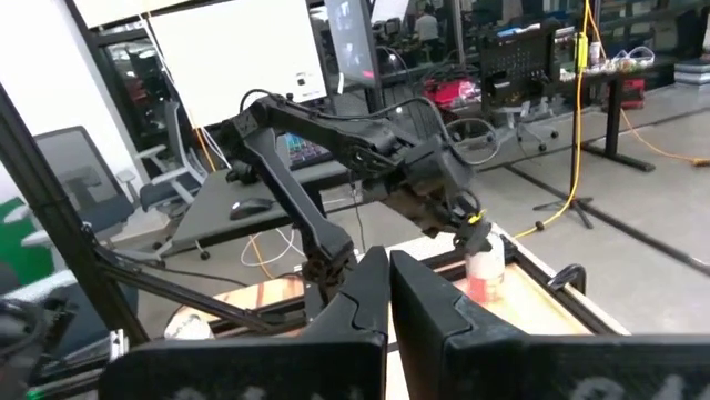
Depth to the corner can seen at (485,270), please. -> 61.6 cm
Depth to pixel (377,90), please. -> 105.3 cm
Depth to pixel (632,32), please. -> 393.5 cm
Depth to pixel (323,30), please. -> 323.4 cm
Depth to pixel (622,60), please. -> 247.2 cm
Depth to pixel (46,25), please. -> 269.3 cm
